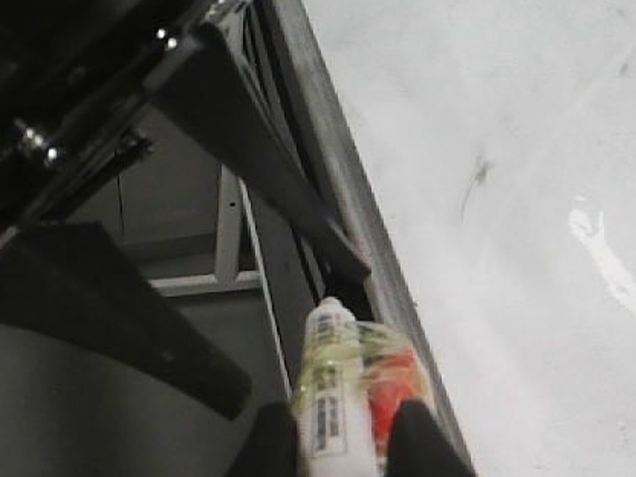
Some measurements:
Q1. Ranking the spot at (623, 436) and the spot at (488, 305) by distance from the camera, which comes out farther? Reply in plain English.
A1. Measured from the camera, the farther of the spot at (623, 436) and the spot at (488, 305) is the spot at (488, 305).

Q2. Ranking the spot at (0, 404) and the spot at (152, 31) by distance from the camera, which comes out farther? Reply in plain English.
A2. Measured from the camera, the farther of the spot at (0, 404) and the spot at (152, 31) is the spot at (0, 404).

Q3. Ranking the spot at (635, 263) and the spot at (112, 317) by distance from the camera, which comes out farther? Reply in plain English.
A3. Measured from the camera, the farther of the spot at (635, 263) and the spot at (112, 317) is the spot at (635, 263).

